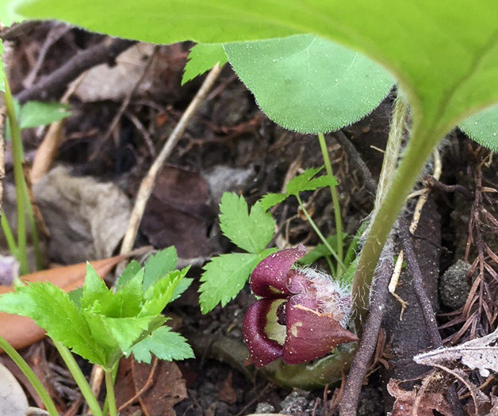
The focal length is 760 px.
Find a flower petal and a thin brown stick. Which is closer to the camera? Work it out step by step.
Flower petal: pixel (311, 333), depth ≈ 15.1 cm
Thin brown stick: pixel (160, 163), depth ≈ 22.5 cm
Compare the depths: 15.1 < 22.5
Answer: flower petal
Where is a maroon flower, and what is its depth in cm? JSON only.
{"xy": [294, 312], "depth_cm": 15.2}
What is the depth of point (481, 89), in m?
0.118
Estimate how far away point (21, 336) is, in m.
0.191
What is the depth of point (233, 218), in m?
0.190
